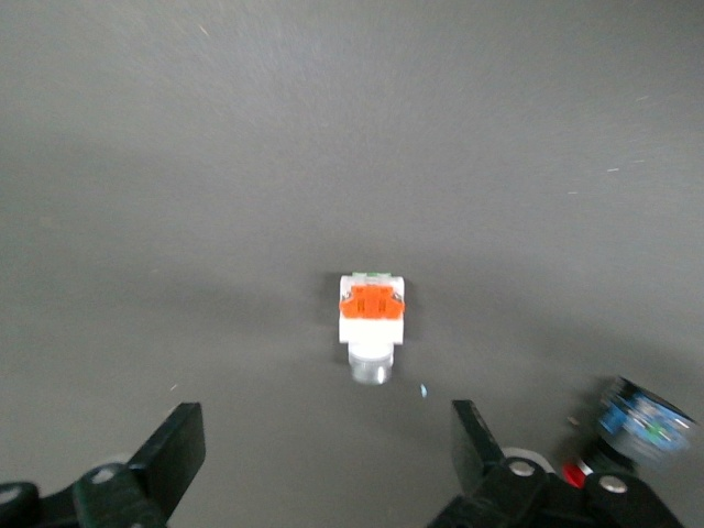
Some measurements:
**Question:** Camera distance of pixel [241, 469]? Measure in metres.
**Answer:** 0.305

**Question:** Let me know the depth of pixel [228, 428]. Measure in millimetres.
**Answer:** 297

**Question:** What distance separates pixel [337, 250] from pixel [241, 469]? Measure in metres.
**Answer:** 0.176

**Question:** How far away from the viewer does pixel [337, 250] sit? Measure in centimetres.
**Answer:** 26.2

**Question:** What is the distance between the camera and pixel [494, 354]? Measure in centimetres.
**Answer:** 27.4

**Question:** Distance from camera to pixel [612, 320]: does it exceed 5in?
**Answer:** yes

